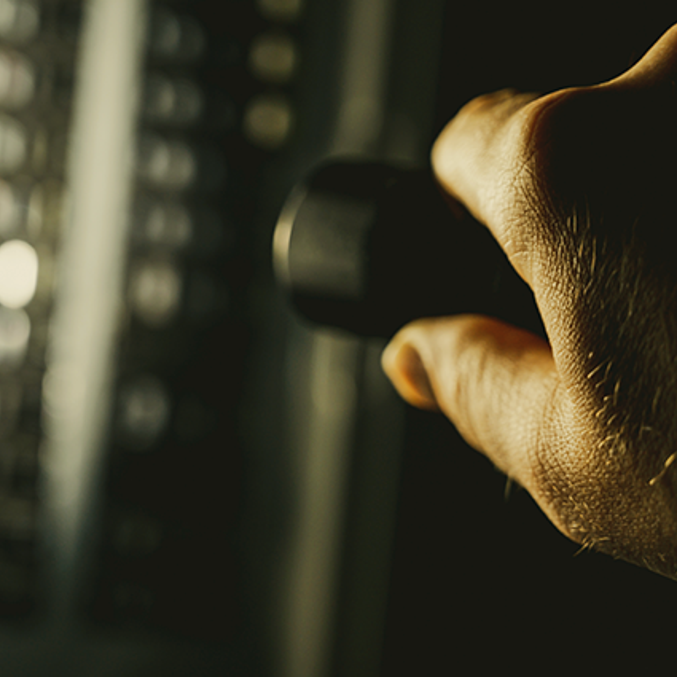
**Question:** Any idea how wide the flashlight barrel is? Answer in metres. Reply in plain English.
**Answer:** Approximately 0.035 metres.

